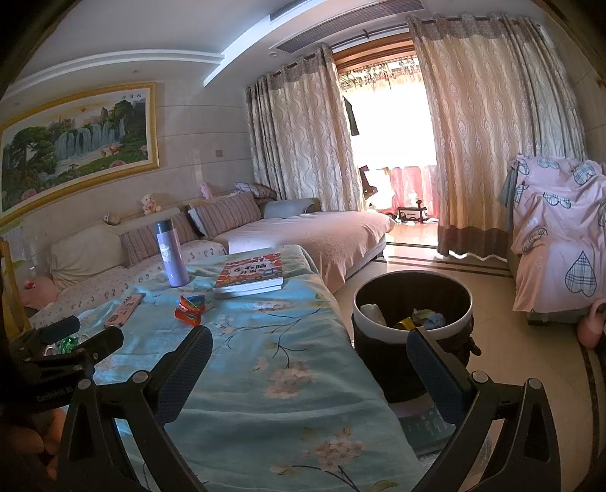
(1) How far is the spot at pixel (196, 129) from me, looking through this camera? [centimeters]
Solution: The spot at pixel (196, 129) sits about 220.5 centimeters away.
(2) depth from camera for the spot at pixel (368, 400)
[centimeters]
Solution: The spot at pixel (368, 400) sits about 20.3 centimeters away.
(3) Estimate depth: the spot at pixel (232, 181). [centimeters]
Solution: I'd estimate 269.9 centimeters.
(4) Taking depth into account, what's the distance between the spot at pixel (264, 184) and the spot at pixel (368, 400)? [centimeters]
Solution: About 295.8 centimeters apart.
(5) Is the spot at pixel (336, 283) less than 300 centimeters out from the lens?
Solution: Yes
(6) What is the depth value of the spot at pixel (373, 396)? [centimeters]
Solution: It's about 21.1 centimeters away.
